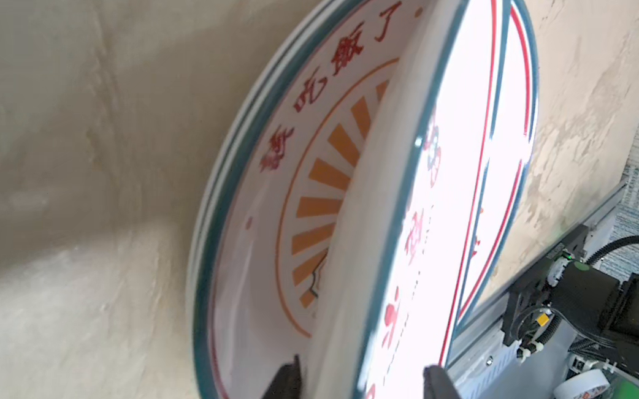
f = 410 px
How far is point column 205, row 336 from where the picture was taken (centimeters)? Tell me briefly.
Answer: Depth: 11.7 cm.
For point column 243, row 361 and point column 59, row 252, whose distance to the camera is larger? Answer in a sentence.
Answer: Point column 243, row 361 is further.
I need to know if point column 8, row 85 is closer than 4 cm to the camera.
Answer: nope
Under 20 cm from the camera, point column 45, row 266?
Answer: yep
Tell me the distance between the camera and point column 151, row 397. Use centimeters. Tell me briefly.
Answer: Estimated at 15.5 cm.
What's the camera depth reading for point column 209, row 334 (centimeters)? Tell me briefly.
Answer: Roughly 11.8 cm.
